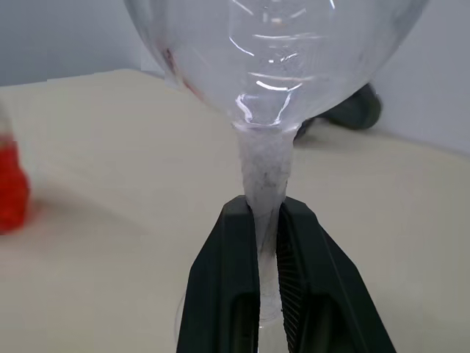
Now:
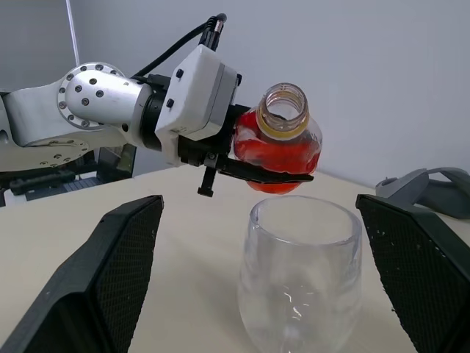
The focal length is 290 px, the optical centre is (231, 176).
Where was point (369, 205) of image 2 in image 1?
on the gripper
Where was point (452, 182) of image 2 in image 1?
hidden
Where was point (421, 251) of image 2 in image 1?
on the gripper
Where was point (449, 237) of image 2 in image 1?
on the gripper
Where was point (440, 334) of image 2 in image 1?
on the gripper
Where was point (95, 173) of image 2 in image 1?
out of view
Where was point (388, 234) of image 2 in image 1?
on the gripper
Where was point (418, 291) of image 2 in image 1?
on the gripper
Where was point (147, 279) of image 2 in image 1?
on the gripper
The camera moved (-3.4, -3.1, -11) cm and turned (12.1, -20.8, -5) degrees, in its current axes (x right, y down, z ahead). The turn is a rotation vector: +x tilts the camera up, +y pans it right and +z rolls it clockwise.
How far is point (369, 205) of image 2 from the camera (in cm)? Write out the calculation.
In image 1: it moves with the camera, so can't triangulate
Depth: about 9.6 cm
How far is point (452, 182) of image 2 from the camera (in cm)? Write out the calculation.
In image 1: hidden, so can't triangulate
Depth: about 52.2 cm
